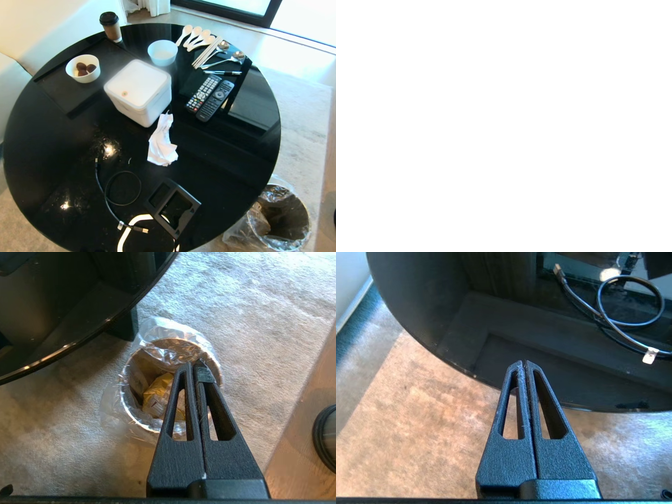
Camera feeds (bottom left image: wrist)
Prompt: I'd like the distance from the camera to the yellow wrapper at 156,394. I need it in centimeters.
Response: 47.8 centimetres

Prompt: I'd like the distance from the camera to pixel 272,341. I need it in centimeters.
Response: 74.7 centimetres

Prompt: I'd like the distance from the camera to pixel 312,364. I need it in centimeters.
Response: 71.1 centimetres

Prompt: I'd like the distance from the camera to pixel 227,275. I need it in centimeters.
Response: 84.3 centimetres

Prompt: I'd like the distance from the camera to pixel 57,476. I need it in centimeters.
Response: 65.1 centimetres

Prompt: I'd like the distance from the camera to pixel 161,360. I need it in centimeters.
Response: 43.5 centimetres

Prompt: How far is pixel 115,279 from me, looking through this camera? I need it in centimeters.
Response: 35.6 centimetres

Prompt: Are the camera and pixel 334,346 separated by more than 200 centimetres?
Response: no

